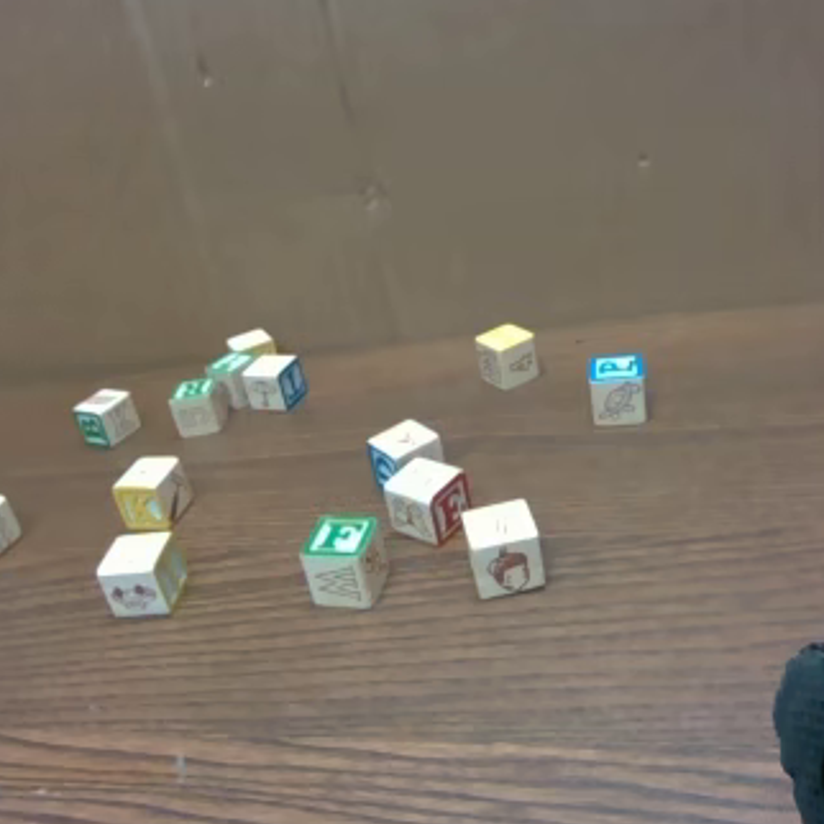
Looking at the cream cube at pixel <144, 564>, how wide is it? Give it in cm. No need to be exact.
About 4 centimeters, judging by the image.
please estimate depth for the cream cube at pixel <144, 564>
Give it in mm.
403 millimeters.
